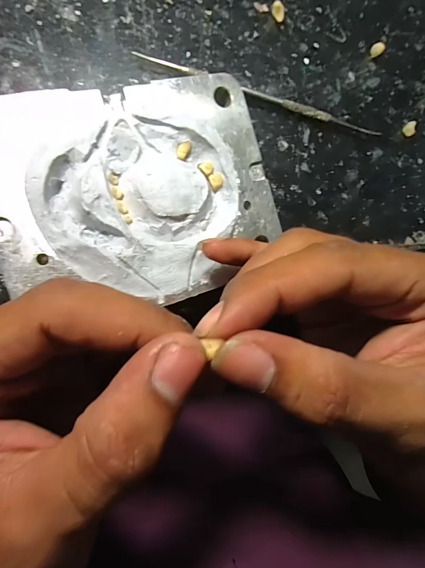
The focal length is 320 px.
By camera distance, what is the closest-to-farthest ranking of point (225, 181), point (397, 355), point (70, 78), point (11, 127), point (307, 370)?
1. point (307, 370)
2. point (397, 355)
3. point (11, 127)
4. point (225, 181)
5. point (70, 78)

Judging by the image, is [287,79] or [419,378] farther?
[287,79]

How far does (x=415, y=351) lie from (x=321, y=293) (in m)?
0.040

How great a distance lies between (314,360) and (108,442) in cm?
5.4

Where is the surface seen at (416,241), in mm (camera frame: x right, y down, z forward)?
(147, -31, 230)

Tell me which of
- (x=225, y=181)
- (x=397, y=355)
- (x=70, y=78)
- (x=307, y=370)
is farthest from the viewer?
(x=70, y=78)

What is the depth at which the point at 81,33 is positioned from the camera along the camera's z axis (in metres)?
0.198

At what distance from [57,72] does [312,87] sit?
0.548 feet

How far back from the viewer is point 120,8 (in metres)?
0.201

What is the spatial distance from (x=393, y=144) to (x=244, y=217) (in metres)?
0.139

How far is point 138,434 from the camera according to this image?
7.2 centimetres

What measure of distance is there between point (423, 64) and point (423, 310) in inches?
9.14

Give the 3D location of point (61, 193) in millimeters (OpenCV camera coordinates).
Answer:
(-71, -43, 150)

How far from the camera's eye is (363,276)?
9.3cm

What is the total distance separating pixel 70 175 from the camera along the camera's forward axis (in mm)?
149

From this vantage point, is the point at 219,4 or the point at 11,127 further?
the point at 219,4

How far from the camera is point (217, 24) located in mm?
212

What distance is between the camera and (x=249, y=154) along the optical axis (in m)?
0.176

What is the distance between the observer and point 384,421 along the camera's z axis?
0.283ft

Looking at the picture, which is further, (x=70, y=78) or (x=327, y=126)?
(x=327, y=126)

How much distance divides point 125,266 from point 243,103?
11.1cm

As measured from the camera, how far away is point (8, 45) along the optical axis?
0.191m

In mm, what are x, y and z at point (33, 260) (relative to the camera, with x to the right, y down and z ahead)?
(-79, -10, 140)
